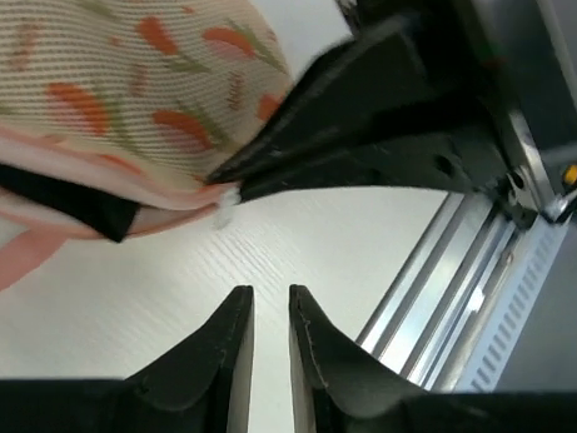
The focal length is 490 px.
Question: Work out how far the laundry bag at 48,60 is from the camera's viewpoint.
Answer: The camera sees the laundry bag at 48,60 at a depth of 198 mm.

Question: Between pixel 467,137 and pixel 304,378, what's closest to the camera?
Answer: The nearer to the camera, of pixel 467,137 and pixel 304,378, is pixel 304,378.

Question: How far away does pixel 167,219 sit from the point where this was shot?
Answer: Pixel 167,219 has a depth from the camera of 212 mm.

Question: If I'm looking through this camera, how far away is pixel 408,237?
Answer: The camera is separated from pixel 408,237 by 377 mm.

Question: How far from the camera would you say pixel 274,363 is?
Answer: Pixel 274,363 lies at roughly 302 mm from the camera.

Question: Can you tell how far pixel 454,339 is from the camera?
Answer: The camera is separated from pixel 454,339 by 385 mm.

